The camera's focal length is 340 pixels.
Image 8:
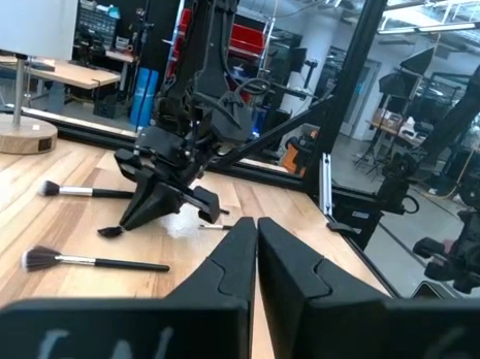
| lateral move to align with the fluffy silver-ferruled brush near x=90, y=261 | Left: 16.1 centimetres |
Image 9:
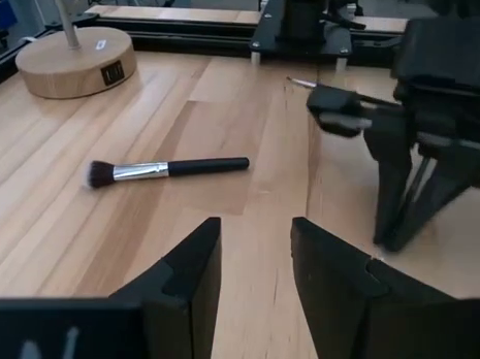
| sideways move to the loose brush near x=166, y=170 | Left: 6.1 centimetres |
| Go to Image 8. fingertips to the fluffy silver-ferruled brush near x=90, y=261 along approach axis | 21.5 centimetres |
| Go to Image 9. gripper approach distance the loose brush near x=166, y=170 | 16.6 centimetres |
